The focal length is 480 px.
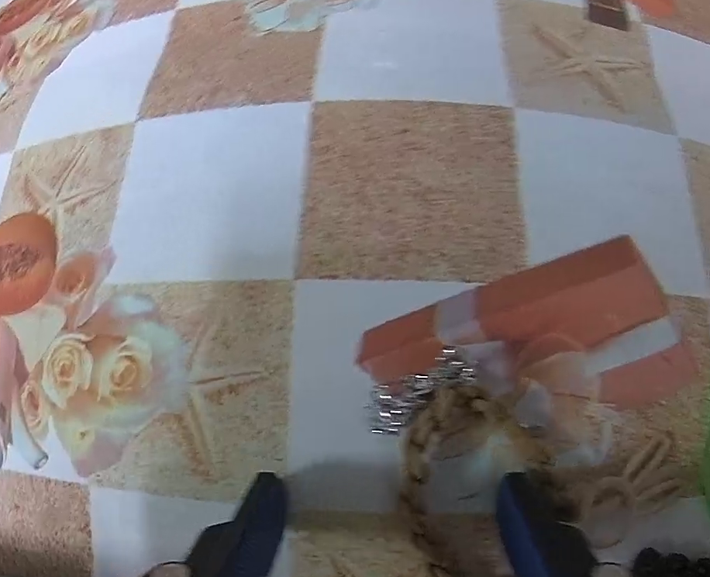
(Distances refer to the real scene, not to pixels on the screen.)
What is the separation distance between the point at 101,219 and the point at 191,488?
95mm

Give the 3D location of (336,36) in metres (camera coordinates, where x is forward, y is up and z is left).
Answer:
(0.162, 0.095, 0.008)

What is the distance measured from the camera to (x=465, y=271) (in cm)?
13.4

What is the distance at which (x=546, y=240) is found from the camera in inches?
5.30

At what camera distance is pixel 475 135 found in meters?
0.146

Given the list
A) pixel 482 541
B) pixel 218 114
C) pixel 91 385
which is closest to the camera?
pixel 482 541

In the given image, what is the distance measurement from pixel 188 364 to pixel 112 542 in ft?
0.204

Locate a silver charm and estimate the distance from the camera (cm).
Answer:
(417,389), 12.5 cm

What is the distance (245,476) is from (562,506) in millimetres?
89

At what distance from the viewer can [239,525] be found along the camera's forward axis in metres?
0.089

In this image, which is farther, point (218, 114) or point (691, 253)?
point (218, 114)

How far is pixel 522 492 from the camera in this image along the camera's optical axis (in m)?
0.098

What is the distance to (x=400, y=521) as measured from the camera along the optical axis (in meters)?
0.115

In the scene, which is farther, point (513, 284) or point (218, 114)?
point (218, 114)

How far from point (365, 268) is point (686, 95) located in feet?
0.492

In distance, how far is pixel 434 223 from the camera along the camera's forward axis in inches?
5.45

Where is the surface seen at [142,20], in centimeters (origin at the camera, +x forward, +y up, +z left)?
(17.6, 12.3, 9.6)

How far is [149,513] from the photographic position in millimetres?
121
